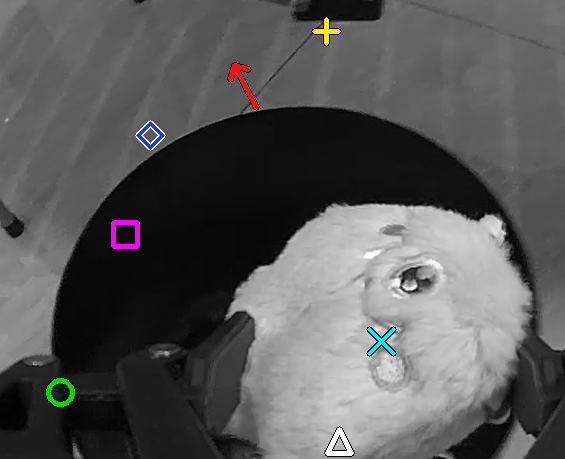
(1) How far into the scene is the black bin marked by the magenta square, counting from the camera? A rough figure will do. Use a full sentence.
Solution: The distance from the camera to the black bin marked by the magenta square is 298 mm.
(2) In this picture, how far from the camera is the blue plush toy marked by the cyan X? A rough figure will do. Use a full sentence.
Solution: The blue plush toy marked by the cyan X is at a depth of 115 mm.
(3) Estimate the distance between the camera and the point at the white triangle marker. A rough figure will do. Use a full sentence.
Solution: The distance from the camera to the point at the white triangle marker comes out to 107 mm.
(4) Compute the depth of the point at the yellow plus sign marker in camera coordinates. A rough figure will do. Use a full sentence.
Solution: The point at the yellow plus sign marker has a depth from the camera of 731 mm.
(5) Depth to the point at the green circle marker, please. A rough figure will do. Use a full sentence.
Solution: In this image, the depth of the point at the green circle marker is roughly 83 mm.
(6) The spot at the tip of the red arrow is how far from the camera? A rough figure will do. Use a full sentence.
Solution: Along the camera's viewing axis, the spot at the tip of the red arrow is 723 mm out.
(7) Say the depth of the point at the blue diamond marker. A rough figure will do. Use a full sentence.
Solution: From the lens, the point at the blue diamond marker is about 683 mm away.
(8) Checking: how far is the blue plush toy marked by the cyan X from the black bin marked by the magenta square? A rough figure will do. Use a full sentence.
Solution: The estimated distance from the black bin marked by the magenta square to the blue plush toy marked by the cyan X is 211 mm.
